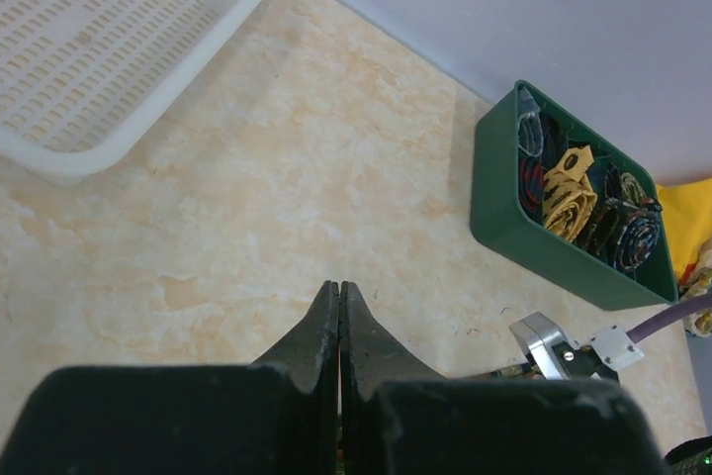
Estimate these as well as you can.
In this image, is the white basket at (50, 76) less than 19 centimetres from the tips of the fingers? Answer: No.
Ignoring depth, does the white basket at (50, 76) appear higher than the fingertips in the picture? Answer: Yes.
